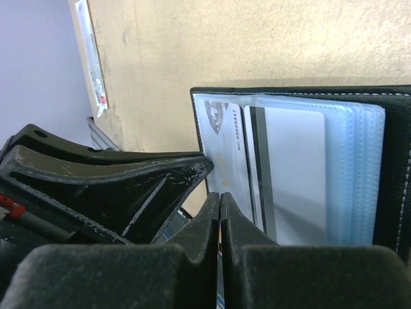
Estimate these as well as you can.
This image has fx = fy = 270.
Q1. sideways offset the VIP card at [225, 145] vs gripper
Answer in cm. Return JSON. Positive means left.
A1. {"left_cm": -0.3}

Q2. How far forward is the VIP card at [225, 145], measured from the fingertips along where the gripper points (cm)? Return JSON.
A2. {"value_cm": 4.3}

